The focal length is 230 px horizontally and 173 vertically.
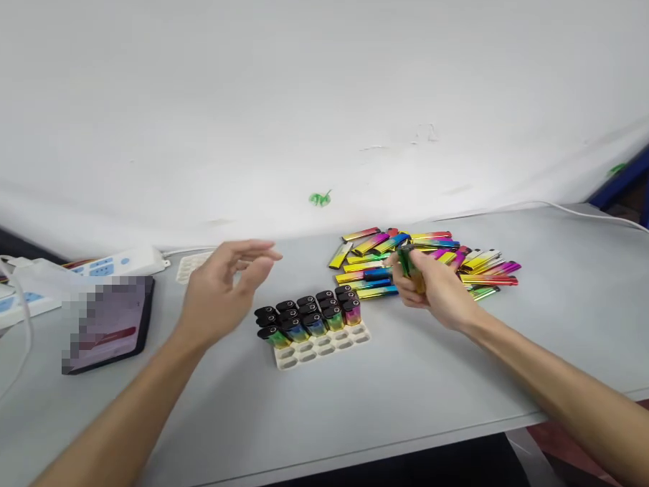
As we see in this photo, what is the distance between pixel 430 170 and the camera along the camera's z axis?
378mm

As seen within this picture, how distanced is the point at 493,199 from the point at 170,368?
0.59m

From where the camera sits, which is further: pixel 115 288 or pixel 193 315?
pixel 115 288

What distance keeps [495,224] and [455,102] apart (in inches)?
13.16

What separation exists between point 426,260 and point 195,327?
221 mm

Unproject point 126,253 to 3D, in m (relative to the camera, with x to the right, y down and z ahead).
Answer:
(-0.361, 0.025, 0.467)

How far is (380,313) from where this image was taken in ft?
1.03

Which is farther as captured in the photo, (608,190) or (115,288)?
(608,190)

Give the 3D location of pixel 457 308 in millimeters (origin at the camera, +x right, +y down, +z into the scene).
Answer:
(127, 82, 203)

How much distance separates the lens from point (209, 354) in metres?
0.31

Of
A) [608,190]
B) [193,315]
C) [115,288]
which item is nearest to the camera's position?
[193,315]

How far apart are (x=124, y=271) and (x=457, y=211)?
25.11 inches

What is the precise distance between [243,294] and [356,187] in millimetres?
299

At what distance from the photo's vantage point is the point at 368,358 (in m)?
0.26

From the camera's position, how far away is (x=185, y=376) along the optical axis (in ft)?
0.69

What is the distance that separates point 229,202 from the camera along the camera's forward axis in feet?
1.40

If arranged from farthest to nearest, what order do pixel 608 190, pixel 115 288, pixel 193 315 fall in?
1. pixel 608 190
2. pixel 115 288
3. pixel 193 315

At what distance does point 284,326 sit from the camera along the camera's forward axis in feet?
0.80

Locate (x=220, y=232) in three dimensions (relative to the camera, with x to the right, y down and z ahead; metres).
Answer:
(-0.192, -0.026, 0.455)

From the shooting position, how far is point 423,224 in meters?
0.51

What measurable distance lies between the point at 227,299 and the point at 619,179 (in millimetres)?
801

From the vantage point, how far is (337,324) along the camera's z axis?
29.5 centimetres
